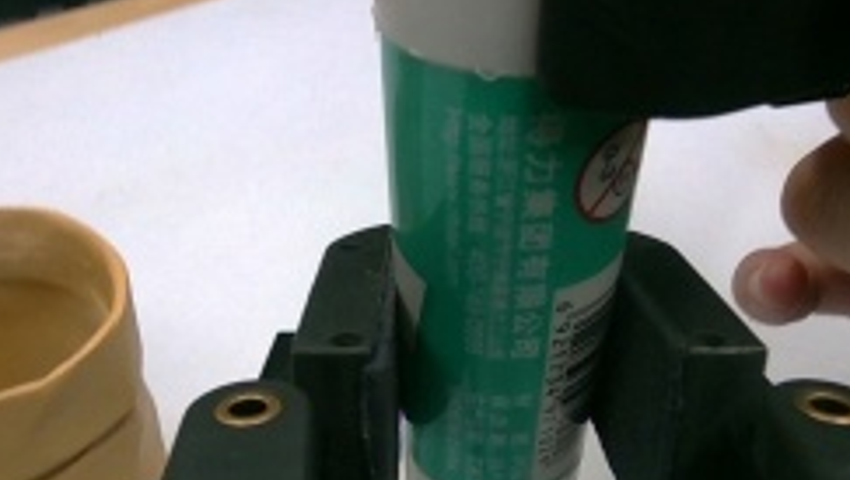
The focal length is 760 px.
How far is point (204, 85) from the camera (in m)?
0.407
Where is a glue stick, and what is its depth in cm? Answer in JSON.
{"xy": [508, 162], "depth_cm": 7.4}
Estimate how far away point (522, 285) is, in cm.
8.3
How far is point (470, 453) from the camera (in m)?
0.099
